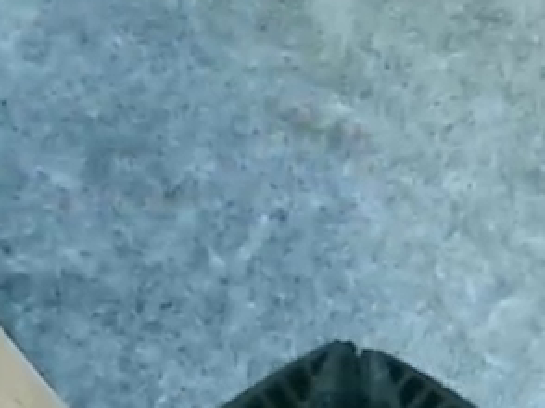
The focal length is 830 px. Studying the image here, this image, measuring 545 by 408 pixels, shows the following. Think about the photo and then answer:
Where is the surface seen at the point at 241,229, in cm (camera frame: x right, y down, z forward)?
(-0.6, 0.5, 16.3)

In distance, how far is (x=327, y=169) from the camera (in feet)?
0.539

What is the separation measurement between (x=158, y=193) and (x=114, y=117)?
18 millimetres

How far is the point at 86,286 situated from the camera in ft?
0.535

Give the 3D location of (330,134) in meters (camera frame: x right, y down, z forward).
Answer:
(0.011, -0.014, 0.166)

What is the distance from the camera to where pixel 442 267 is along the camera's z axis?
0.519 feet

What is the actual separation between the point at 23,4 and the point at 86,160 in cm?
3.5

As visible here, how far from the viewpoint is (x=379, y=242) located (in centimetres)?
16.0

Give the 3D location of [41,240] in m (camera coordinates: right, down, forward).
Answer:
(-0.042, 0.007, 0.165)

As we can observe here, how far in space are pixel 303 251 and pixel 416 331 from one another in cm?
2.6

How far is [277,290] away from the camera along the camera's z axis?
160mm

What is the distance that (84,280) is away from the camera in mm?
163

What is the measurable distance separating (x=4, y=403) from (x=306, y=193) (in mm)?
64

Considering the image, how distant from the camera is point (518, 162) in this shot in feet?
0.530

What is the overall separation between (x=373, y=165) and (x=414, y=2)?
3.6 centimetres

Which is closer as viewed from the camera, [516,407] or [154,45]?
[516,407]

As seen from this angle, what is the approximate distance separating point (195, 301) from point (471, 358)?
5.3 cm

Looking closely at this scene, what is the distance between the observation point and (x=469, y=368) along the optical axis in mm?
153

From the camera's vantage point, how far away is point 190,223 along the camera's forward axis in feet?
0.538
